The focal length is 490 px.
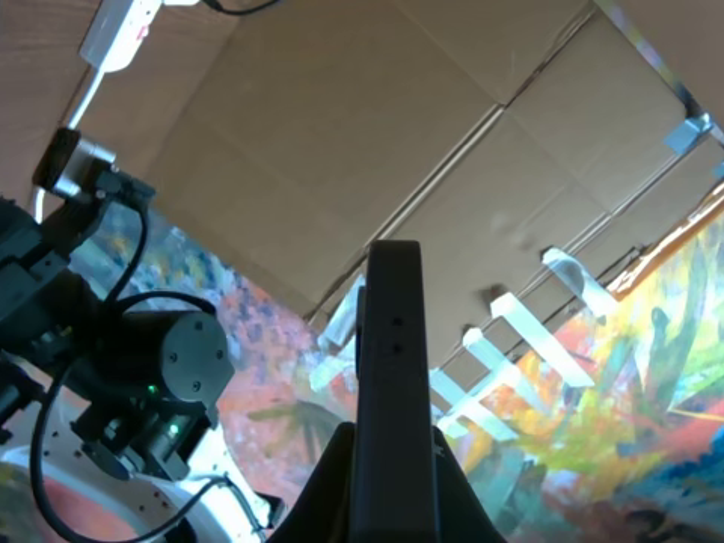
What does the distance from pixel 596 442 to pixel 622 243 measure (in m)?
0.53

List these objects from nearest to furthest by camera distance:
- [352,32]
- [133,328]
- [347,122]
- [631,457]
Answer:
[133,328]
[352,32]
[347,122]
[631,457]

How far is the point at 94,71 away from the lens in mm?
544

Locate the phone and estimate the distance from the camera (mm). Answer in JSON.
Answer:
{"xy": [395, 362], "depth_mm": 82}

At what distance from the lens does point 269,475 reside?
4.311 ft

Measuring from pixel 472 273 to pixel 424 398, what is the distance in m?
0.95

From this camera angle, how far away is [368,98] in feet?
2.90

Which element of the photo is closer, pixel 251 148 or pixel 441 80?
pixel 441 80

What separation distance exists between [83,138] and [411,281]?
295mm

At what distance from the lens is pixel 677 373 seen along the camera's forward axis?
1.06 metres

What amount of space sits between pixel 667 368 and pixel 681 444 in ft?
0.80

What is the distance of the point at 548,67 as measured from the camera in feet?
2.72

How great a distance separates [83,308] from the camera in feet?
1.06

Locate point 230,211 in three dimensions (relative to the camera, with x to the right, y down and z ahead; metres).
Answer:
(-0.261, -0.119, 0.999)

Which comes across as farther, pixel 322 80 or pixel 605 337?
pixel 605 337

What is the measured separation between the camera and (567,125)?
34.05 inches

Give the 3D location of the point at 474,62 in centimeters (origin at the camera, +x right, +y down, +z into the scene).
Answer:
(19.6, -36.3, 83.9)

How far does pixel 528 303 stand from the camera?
1023 millimetres
